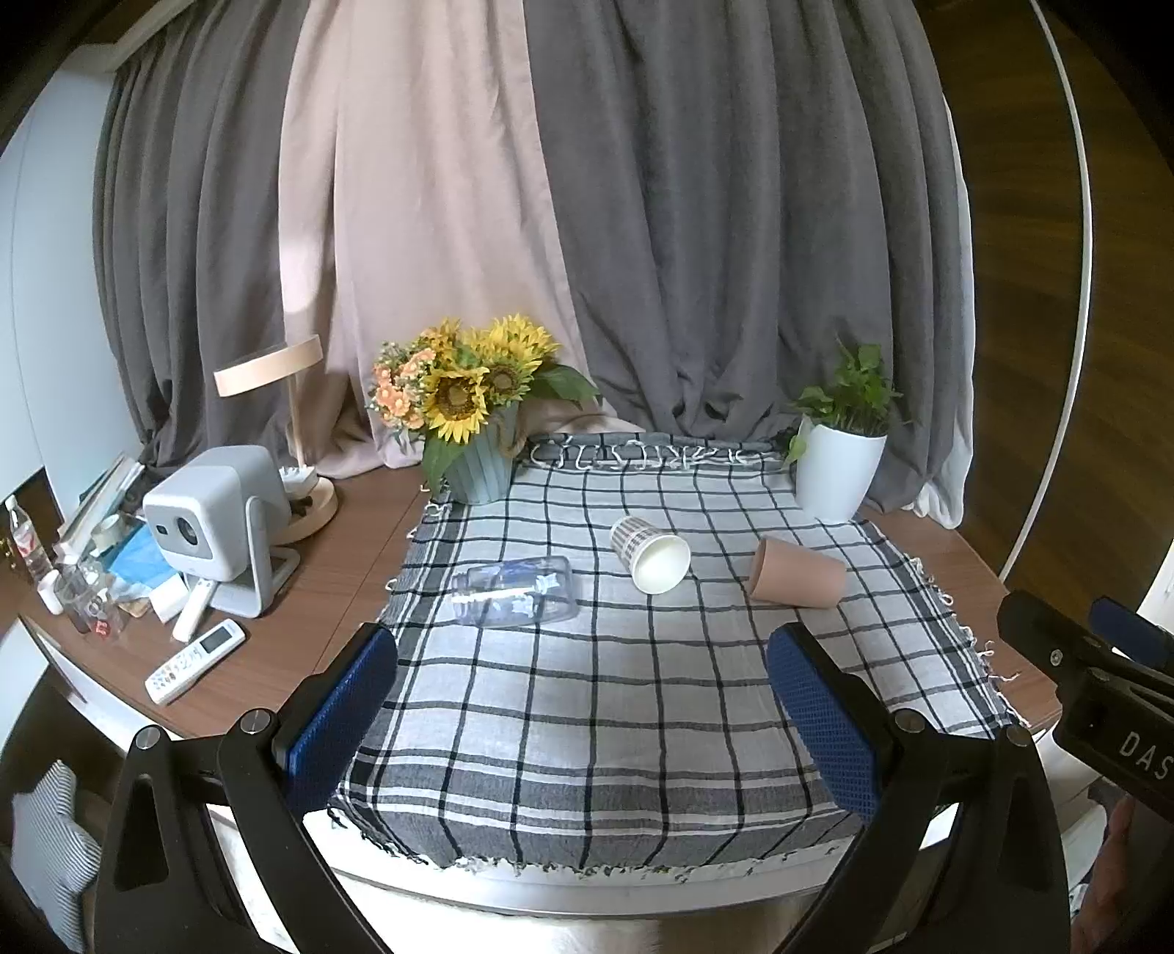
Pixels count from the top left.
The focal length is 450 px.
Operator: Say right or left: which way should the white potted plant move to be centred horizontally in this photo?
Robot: left
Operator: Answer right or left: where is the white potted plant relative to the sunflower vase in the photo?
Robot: right
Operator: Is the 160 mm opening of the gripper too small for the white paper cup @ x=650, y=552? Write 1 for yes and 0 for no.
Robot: 0
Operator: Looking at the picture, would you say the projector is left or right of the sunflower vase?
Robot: left
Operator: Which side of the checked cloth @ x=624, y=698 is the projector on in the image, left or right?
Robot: left
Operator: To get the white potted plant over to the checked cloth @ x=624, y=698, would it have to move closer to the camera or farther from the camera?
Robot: closer
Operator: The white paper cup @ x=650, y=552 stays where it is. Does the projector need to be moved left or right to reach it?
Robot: right
